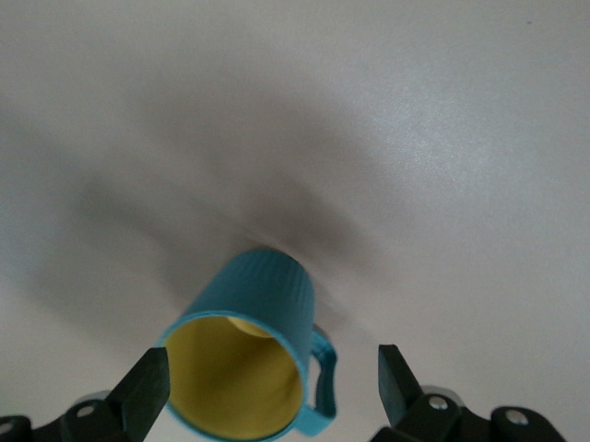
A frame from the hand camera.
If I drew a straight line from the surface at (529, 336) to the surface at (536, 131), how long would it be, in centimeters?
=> 13.8 centimeters
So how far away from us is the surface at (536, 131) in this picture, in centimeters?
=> 20.7 centimeters
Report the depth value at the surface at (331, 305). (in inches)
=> 10.0 inches
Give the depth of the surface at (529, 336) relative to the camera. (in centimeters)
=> 24.2 centimeters
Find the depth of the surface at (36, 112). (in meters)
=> 0.242 meters
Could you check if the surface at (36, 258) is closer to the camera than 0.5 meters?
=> yes
